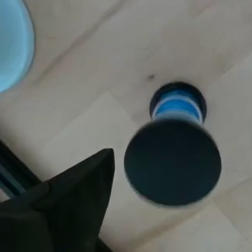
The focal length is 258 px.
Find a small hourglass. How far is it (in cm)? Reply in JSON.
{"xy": [174, 161], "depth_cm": 11.6}
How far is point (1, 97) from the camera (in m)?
0.218
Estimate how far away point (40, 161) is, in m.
0.235
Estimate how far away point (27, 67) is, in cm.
20.4
